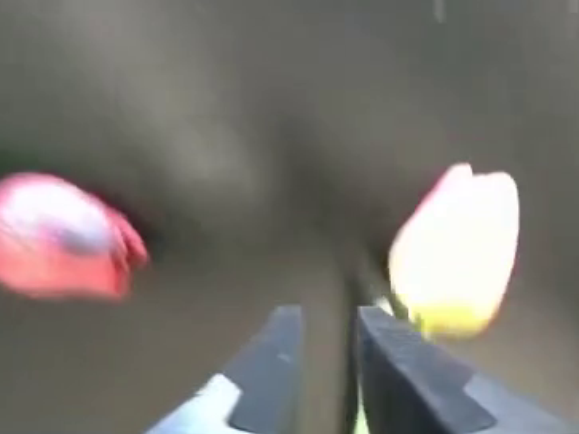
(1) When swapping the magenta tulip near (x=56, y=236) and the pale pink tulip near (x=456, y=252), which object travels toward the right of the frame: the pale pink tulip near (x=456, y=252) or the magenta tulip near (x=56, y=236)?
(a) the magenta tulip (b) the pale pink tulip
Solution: (a)
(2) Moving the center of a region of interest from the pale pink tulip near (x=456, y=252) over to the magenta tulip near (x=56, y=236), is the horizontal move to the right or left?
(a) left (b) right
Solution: (a)
